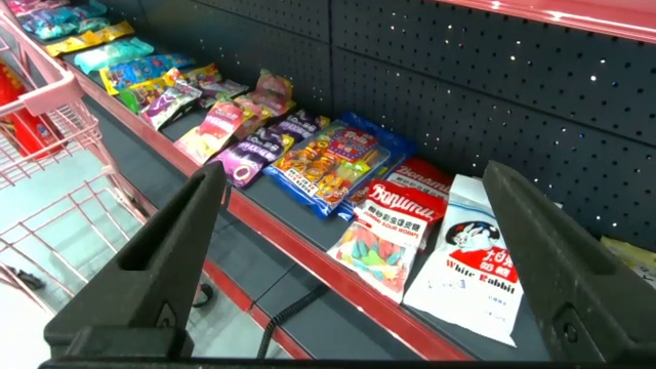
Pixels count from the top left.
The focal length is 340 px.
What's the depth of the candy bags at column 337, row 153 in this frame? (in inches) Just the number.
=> 25.0
